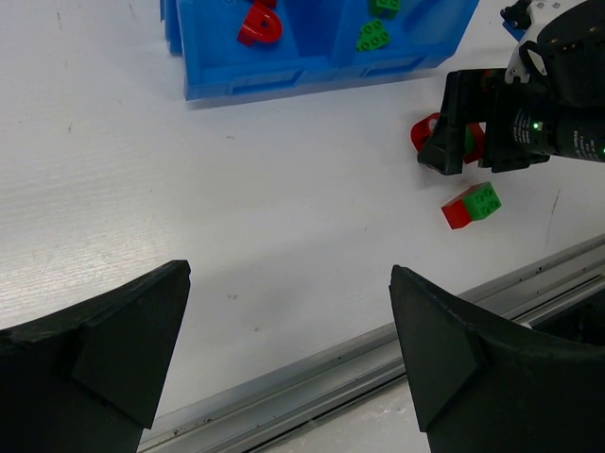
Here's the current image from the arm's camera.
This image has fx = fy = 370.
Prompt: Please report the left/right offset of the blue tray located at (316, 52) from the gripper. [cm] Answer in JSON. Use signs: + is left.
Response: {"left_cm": -1.7}

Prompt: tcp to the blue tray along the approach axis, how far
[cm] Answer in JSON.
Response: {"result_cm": 30.2}

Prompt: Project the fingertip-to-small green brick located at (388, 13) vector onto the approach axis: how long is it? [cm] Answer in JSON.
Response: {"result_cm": 40.9}

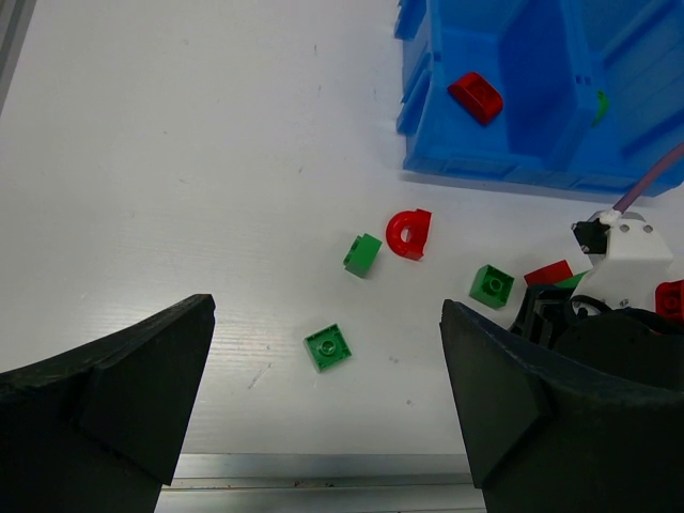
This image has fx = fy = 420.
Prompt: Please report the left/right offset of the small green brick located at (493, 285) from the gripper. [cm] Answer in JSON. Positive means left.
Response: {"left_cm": -15.8}

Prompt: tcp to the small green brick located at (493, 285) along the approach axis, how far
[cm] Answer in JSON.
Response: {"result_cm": 16.9}

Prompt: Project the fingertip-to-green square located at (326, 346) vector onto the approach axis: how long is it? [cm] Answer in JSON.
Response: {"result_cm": 9.9}

